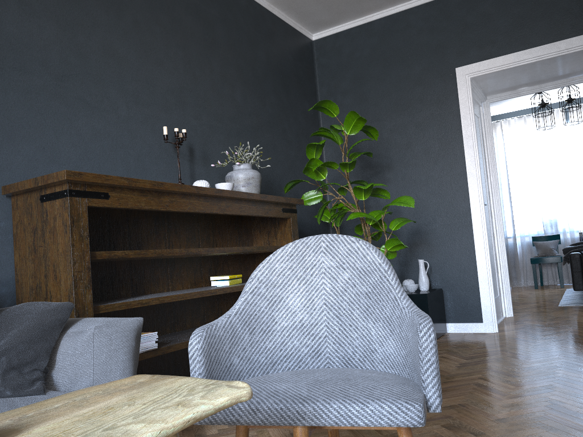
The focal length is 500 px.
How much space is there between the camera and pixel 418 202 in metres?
4.56

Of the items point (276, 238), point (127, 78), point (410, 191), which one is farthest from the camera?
point (410, 191)

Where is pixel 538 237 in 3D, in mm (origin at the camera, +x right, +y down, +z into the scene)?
(3949, 176, 8077)

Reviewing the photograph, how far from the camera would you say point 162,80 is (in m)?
3.20

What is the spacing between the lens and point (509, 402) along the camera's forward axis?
2.34 metres

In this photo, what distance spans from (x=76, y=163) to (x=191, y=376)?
167 centimetres

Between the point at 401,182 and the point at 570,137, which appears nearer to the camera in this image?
the point at 401,182

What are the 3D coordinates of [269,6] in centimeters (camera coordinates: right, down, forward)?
(-19, -194, 445)

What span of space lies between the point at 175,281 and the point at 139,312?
33cm

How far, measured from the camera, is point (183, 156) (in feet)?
10.8

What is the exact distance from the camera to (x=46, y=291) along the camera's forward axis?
2.12 meters

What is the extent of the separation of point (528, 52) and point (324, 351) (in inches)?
142

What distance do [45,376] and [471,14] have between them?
4.29 meters

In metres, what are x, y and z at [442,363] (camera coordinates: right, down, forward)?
(0.96, 0.88, 3.22)

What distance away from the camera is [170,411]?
69 cm

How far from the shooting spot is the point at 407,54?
15.2 ft

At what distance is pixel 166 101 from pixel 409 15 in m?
2.61

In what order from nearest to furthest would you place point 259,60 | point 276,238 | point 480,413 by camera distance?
point 480,413, point 276,238, point 259,60

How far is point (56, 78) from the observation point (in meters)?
2.55

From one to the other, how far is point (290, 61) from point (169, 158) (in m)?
2.00

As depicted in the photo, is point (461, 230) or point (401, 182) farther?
point (401, 182)

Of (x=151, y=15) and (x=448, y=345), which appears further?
(x=448, y=345)

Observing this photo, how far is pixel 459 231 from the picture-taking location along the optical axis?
4374 millimetres
